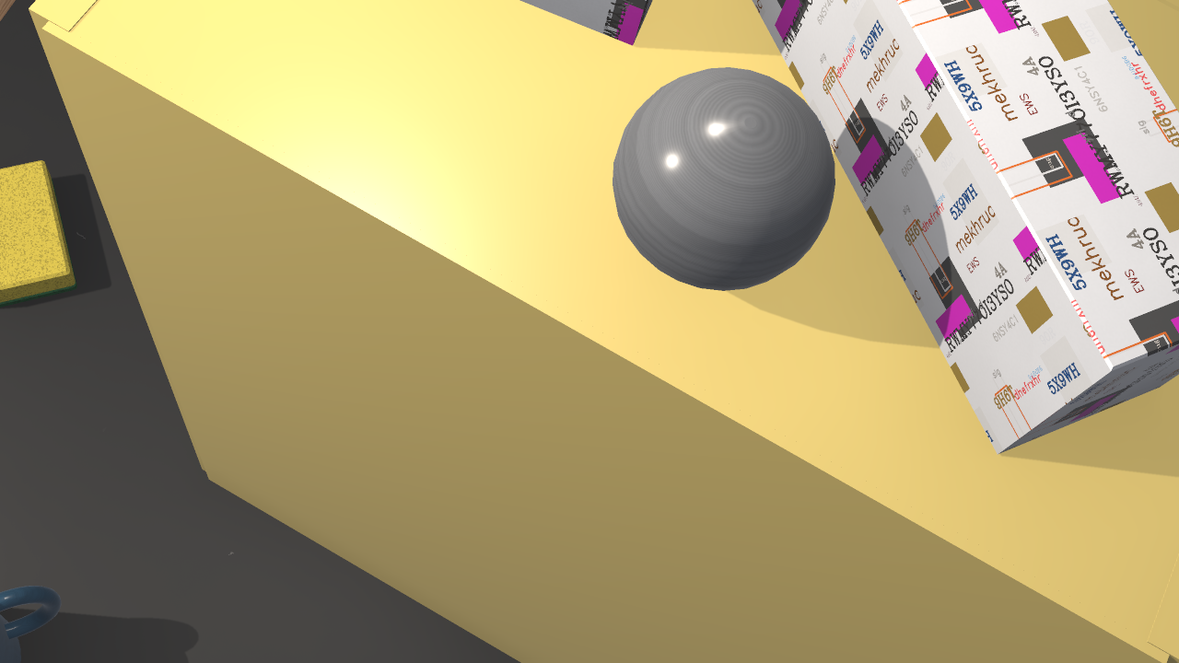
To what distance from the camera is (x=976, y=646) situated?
484mm

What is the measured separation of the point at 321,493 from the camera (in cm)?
78.4

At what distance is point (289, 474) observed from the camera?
0.79 meters

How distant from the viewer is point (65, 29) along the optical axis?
44.8 centimetres

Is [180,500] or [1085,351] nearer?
[1085,351]

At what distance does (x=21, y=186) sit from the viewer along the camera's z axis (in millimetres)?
940

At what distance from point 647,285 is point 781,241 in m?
0.06

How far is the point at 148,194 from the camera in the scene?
0.53 meters

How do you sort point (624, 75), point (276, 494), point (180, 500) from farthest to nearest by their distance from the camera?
point (180, 500), point (276, 494), point (624, 75)

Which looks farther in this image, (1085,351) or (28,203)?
(28,203)

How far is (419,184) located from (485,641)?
1.679 feet

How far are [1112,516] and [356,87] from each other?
0.28 m

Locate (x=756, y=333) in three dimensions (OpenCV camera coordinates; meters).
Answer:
(0.053, 0.001, 0.442)

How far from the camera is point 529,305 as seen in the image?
1.428 ft

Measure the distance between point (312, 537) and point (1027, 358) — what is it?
1.941 ft

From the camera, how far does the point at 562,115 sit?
46.3 cm

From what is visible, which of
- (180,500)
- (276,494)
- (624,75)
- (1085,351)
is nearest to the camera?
(1085,351)

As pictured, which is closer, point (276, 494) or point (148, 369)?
point (276, 494)

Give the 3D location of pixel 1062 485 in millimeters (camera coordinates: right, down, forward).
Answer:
(148, 48, 437)

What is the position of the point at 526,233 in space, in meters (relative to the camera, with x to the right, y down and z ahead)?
(-0.020, -0.031, 0.444)

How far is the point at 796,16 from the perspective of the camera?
46.5 centimetres

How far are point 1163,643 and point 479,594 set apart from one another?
445mm

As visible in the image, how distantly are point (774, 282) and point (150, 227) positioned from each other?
0.26m
